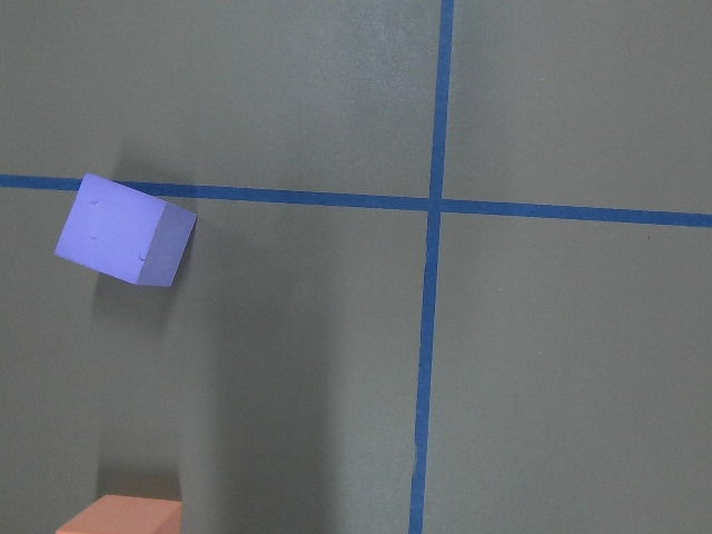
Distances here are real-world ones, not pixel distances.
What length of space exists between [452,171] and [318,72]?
0.436 ft

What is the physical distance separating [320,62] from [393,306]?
20.3 centimetres

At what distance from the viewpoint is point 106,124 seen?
1.356 ft

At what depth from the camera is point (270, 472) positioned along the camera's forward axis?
15.45 inches

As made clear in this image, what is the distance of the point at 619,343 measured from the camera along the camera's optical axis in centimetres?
39.0

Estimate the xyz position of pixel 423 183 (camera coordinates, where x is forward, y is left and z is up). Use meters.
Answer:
(0.403, -0.053, 0.064)

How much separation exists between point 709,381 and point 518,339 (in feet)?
0.478

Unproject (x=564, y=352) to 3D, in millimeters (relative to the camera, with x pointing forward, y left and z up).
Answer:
(391, -159, -66)

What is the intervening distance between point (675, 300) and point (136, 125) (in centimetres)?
44.4

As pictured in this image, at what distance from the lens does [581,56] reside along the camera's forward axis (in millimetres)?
405

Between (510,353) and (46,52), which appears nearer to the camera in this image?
(510,353)

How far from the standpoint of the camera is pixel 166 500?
0.393m

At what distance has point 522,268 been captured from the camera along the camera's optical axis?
1.300ft

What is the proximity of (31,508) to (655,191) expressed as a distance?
0.543m

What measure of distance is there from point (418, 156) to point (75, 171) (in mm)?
275

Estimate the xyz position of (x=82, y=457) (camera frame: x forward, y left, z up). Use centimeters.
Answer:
(39.7, 21.2, -15.0)

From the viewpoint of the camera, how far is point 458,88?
40.6cm

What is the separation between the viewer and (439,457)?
389 mm

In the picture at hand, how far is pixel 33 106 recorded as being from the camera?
1.365 ft
